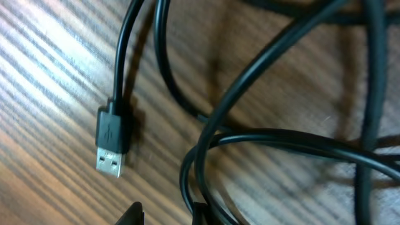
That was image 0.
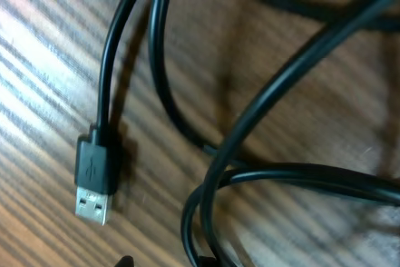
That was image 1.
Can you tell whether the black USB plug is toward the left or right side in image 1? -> Left.
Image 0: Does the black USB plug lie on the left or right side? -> Left.
